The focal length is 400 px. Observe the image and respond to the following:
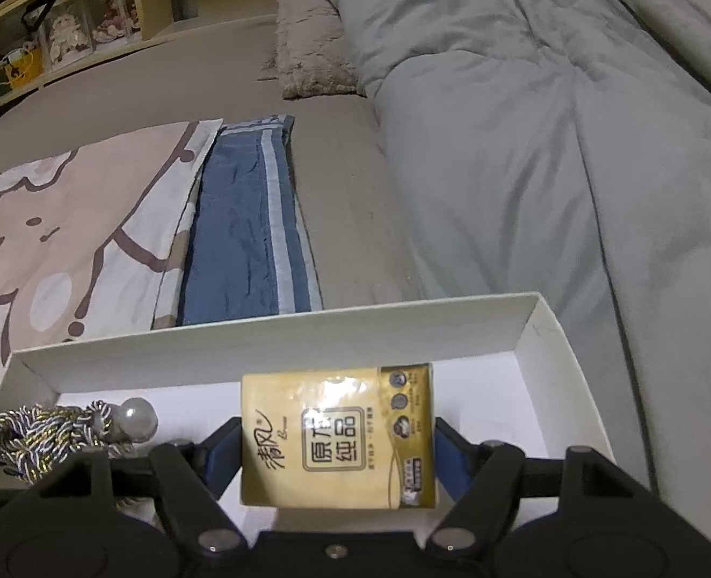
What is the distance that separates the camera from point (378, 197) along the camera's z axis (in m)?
0.369

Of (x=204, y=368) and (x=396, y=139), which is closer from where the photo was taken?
(x=204, y=368)

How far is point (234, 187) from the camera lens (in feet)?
1.122

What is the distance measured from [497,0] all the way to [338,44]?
0.792 feet

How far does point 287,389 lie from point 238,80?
0.629 m

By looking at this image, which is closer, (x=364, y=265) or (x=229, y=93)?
(x=364, y=265)

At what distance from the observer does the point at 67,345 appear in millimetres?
179

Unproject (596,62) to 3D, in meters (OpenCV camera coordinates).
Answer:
(0.208, -0.201, 0.256)

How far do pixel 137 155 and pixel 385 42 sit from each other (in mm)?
300

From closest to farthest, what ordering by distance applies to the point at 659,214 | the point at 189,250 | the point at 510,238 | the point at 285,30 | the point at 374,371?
the point at 374,371, the point at 659,214, the point at 510,238, the point at 189,250, the point at 285,30

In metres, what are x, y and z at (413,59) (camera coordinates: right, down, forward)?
(0.060, -0.236, 0.358)

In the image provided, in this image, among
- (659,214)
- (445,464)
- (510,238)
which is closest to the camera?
(445,464)

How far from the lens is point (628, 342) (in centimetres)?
15.6

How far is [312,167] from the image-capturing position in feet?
1.321

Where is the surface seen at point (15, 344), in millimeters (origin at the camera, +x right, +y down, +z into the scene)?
(-274, 37, 232)

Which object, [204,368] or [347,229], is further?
[347,229]

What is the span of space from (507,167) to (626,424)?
17.1 centimetres

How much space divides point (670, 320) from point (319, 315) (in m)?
0.166

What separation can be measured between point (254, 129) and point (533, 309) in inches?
14.35

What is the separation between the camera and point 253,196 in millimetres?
337

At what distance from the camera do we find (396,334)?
203mm

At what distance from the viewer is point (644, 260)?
0.513 ft

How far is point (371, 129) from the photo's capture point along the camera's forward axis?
1.536 ft
